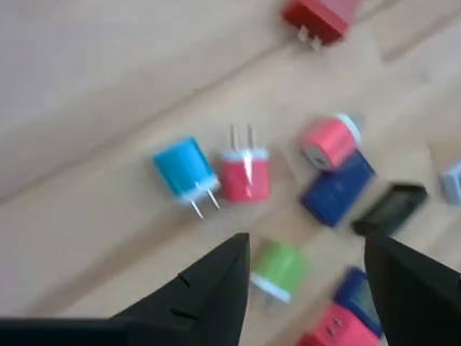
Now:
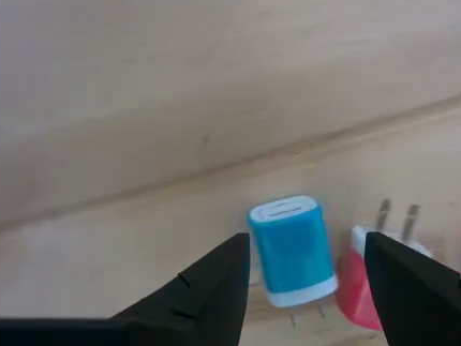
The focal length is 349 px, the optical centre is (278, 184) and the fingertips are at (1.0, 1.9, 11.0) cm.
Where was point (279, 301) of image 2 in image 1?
[181, 198]
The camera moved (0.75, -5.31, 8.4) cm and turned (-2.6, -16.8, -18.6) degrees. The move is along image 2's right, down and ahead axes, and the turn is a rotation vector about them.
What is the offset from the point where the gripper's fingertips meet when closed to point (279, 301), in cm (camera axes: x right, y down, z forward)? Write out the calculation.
Same point in image 1: (181, 198)
Lens distortion: small
With the camera's turn undone = (181, 198) rotated by (2.6, 16.8, 18.6) degrees = (287, 168)
Parallax in y = 168 - 301 = -133 px
Pixels from centre = 168 - 184 = -16 px
Depth = (focal length * move down - pixels from centre * move ahead) / parallax = (349 * (-5.31) - (-16) * 8.4) / (-133) = (-1853.19 - (-134.4)) / (-133) = -1718.79 / (-133) = 12.9 cm
Right of the camera = (x - centre x) * depth / focal length = (279 - 278) * 12.9 / 349 = 0.0 cm
Down from the camera = (y - centre y) * depth / focal length = (301 - 184) * 12.9 / 349 = 4.3 cm
Offset = (right, down, depth) - fingertips = (0.0, 4.3, 12.9) - (1.0, 1.9, 11.0) = (-1.0, 2.4, 1.9) cm
If I closed now, would that point be between the fingertips? no
